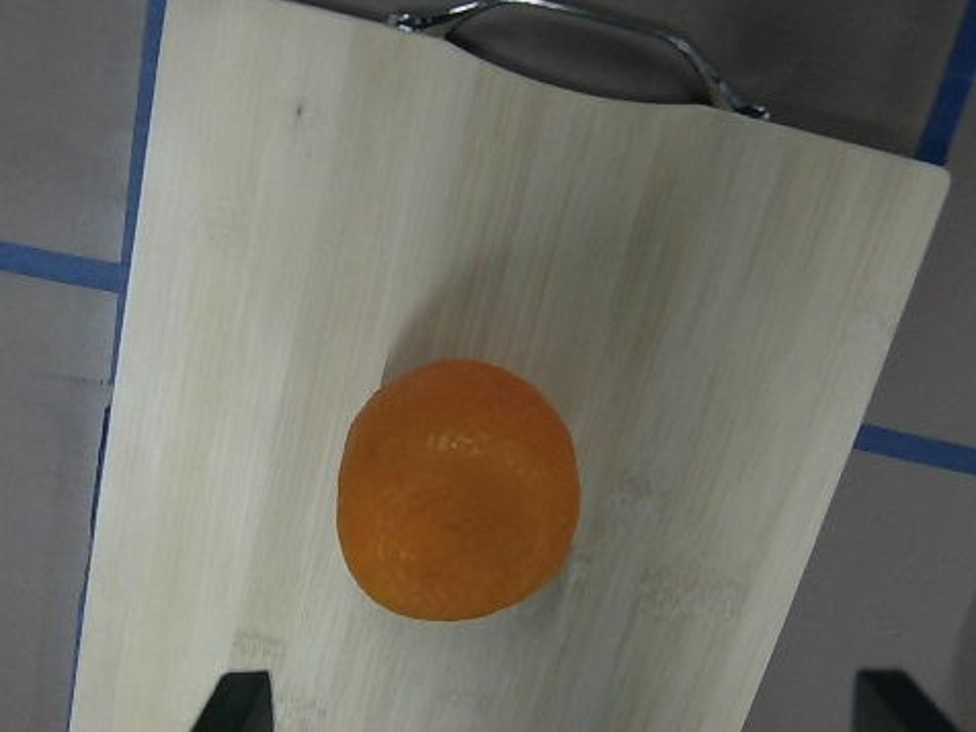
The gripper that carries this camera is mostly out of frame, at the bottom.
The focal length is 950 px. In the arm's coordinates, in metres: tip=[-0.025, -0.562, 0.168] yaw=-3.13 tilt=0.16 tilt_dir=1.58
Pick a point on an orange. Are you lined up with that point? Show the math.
Orange: pixel (460, 482)
Spot straight below the gripper: (529, 481)
Gap right in the image ≈ -0.018 m
Gap up in the image ≈ 0.000 m
Image right, in the arm's axes = (cos(yaw), sin(yaw)) = (cos(-3.13), sin(-3.13)) = (-1.000, -0.012)
Image up, in the arm's axes = (-sin(yaw), cos(yaw)) = (0.012, -1.000)
Move = gap right × image right + gap up × image up = -0.018 × (-1.000, -0.012) + 0.000 × (0.012, -1.000) = (0.018, 0.000) m
Goal = tip + move = (-0.025, -0.562) + (0.018, 0.000) = (-0.007, -0.562) m
Distance to move = √(0.018² + 0.000²) = 0.018 m
Lined up (within 0.02 m)? 0.018 < 0.02, so yes
